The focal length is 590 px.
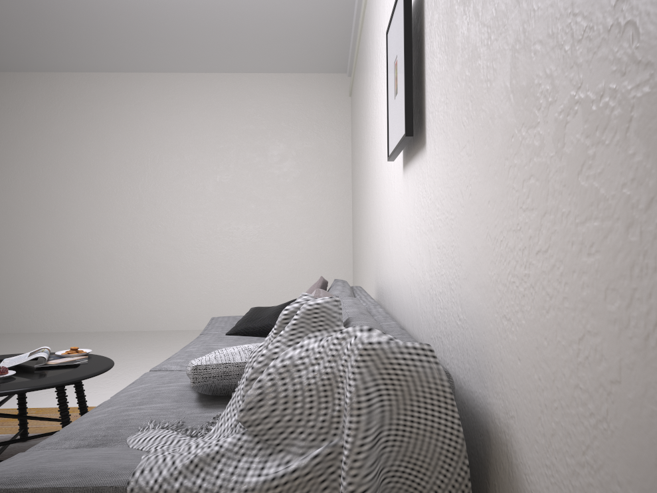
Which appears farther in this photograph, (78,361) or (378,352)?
(78,361)

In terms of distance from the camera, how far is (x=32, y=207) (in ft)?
24.3

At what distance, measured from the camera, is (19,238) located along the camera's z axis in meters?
7.41

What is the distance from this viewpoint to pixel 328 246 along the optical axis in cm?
743

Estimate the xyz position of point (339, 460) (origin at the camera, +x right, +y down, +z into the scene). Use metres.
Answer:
(0.02, 0.43, 1.17)

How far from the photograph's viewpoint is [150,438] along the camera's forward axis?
1.55m

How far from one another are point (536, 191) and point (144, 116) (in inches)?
282

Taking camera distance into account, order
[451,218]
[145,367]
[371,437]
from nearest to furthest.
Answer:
[371,437], [451,218], [145,367]

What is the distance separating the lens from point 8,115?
7423 millimetres

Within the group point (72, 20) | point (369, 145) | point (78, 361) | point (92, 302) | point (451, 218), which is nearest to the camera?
point (451, 218)

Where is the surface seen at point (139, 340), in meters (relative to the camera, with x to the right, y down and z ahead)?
(-2.08, 1.04, 6.59)

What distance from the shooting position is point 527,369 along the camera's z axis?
101 centimetres

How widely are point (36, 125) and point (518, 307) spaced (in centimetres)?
767

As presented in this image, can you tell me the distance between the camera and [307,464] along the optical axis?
1.16 meters

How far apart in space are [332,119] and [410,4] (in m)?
5.48

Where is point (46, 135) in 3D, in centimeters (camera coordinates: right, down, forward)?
(-348, -137, 742)

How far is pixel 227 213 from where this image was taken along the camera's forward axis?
743 centimetres

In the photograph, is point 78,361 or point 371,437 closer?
point 371,437

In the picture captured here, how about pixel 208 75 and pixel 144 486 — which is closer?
pixel 144 486

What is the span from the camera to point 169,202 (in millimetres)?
7427

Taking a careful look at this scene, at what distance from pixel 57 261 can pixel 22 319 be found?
0.82 meters

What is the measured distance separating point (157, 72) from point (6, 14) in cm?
197

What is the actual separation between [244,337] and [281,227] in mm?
4100
